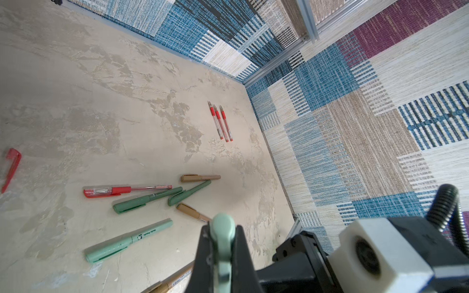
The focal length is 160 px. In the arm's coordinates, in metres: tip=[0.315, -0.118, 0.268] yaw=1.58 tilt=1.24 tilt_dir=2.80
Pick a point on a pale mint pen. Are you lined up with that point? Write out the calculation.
Pale mint pen: pixel (118, 245)
Spot straight below the gripper: (223, 236)
Offset right in the picture ≈ 0.018 m (measured parallel to the ground, though from here the point appears left of the landing spot)
Offset up in the picture ≈ 0.015 m (measured parallel to the ground, though from here the point appears below the landing spot)
Picture right, in the arm's axes = (cos(yaw), sin(yaw)) = (cos(1.58), sin(1.58)) = (-0.009, 1.000)
Picture up, in the arm's axes = (-sin(yaw), cos(yaw)) = (-1.000, -0.009)
Move = offset right × picture right + offset up × picture up = 0.018 × (-0.009, 1.000) + 0.015 × (-1.000, -0.009) = (-0.015, 0.018) m
Target = tip + move = (0.315, -0.118) + (-0.015, 0.018) = (0.300, -0.100) m
Distance to move = √((-0.015)² + 0.018²) = 0.023 m
Lined up (within 0.02 m)? 0.023 ≥ 0.02, so no
